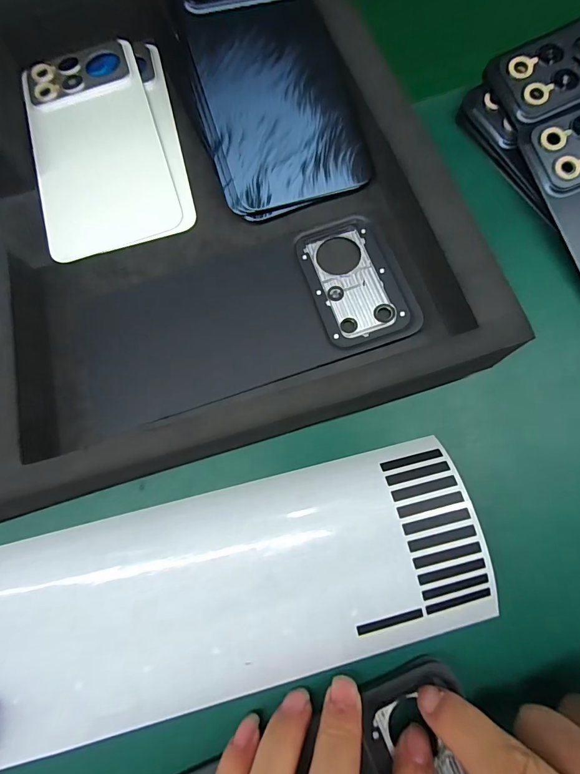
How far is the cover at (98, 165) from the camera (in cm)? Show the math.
Endpoints: (81, 51), (126, 248)
Physical size ≈ 11.9 cm
Size in pixels = √((126 - 81)² + (248 - 51)²) = 202 px
Focal length ≈ 380 px
Distance from the camera = focal length × physical size / size in pixels = 380 × 11.9 / 202 = 22.4 cm
